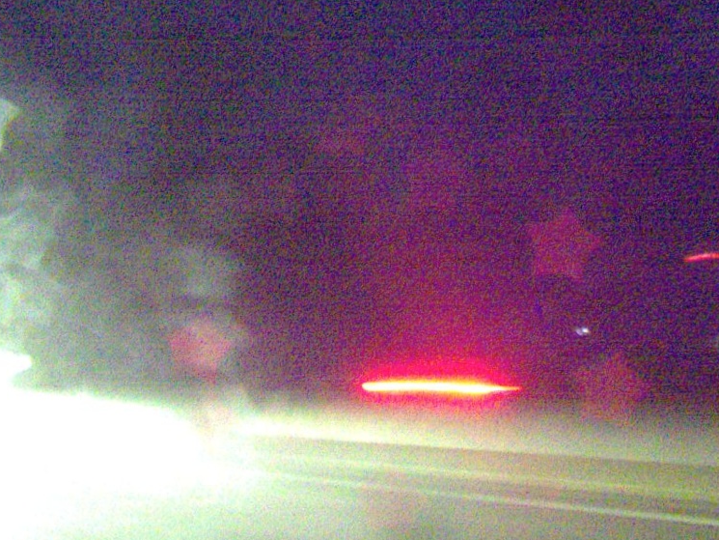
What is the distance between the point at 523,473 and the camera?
34.4 feet

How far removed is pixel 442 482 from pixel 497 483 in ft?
2.11

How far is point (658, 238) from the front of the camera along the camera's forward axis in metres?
46.3

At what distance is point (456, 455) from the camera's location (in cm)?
1110

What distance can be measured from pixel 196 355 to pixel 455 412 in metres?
50.4

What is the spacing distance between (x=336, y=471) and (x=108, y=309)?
5908 centimetres

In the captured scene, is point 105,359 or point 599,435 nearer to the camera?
point 599,435

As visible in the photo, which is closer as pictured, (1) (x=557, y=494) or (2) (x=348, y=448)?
(1) (x=557, y=494)

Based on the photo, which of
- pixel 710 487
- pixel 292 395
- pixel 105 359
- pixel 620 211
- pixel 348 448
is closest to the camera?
pixel 710 487

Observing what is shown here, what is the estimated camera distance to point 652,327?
4642 centimetres

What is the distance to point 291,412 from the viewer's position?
12755 mm

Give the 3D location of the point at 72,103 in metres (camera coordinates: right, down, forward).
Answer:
(-0.62, -0.35, 2.06)

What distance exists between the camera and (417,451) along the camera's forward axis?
11408mm

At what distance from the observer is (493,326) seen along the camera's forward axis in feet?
172

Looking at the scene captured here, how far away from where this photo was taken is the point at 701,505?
934 cm

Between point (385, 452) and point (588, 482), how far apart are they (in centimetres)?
255

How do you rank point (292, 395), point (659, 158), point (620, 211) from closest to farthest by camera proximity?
point (292, 395) → point (620, 211) → point (659, 158)

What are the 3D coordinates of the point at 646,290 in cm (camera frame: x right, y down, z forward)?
(1324, 97, 4646)

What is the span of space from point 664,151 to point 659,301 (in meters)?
6.72

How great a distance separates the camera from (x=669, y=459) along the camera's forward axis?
981 cm

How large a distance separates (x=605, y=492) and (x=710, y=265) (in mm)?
31597

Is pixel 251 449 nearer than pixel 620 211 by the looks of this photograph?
Yes

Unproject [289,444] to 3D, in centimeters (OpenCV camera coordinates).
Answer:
(-94, 225, 1258)
